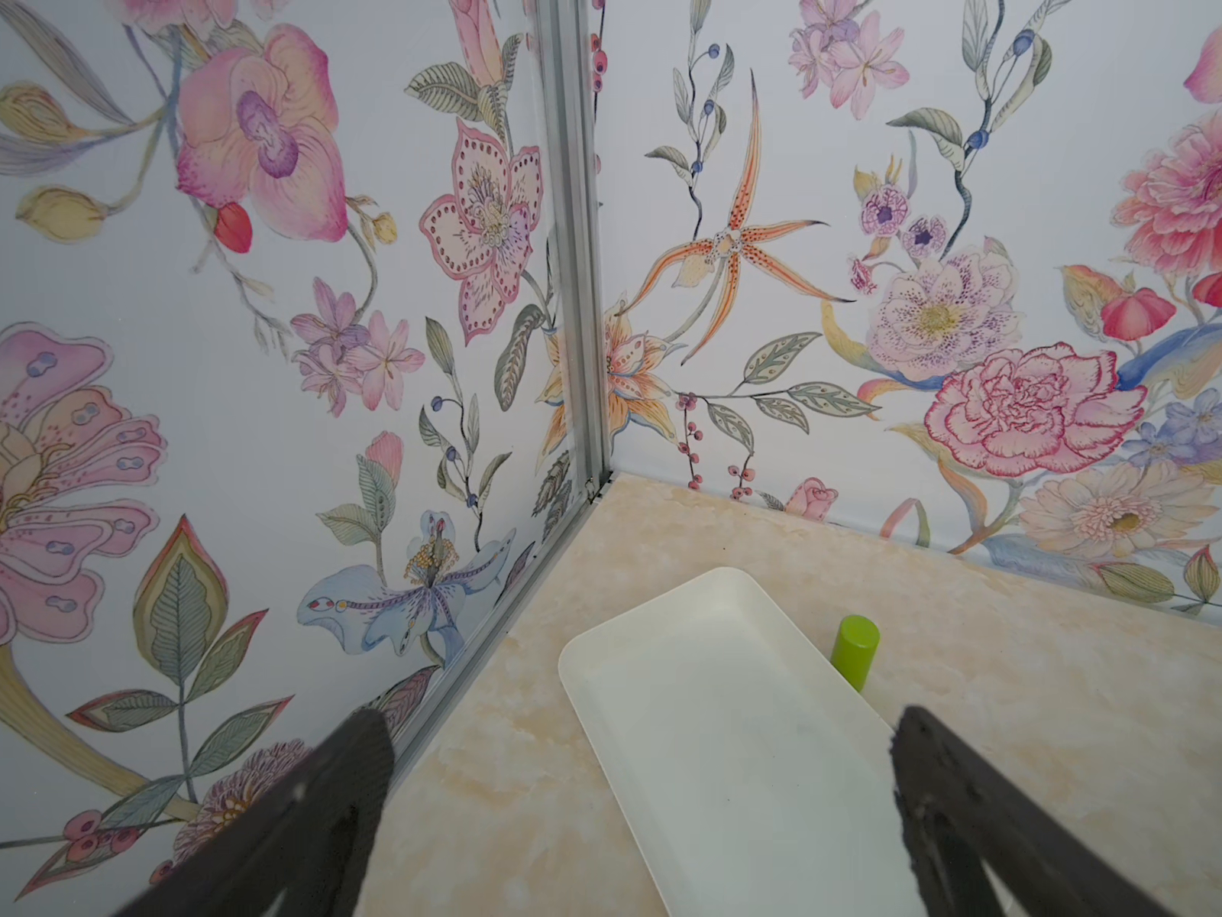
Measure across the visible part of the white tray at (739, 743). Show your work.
Real span ~ 18.7 cm
Edge pixels: (631, 829), (878, 715)
Span in pixels = sqrt((878 - 631)**2 + (829 - 715)**2) = 272 px
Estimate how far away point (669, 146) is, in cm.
48.1
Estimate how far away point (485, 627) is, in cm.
53.7
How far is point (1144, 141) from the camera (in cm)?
36.2
